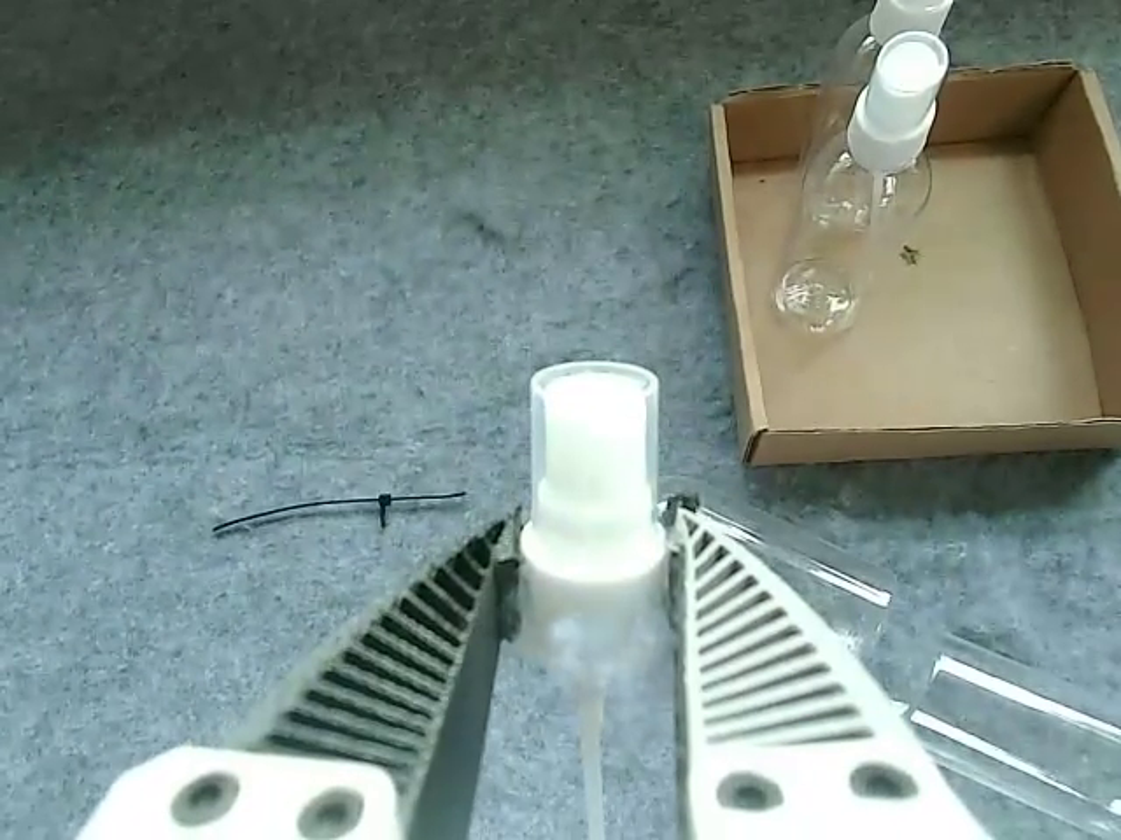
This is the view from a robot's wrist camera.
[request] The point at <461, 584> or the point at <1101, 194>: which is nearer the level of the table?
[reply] point at <1101, 194>
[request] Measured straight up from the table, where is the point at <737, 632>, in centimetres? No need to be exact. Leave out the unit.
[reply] 21
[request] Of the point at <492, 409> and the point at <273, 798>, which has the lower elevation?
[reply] point at <492, 409>
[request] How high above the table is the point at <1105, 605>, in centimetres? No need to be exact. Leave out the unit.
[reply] 0
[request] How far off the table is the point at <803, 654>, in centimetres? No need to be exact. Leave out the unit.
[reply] 21
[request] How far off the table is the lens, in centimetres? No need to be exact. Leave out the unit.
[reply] 32
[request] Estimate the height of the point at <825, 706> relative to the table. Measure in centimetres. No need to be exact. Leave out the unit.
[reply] 22
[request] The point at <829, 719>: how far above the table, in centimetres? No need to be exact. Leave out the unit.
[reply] 22
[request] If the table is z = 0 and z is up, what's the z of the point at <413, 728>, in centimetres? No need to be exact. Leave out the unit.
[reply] 22
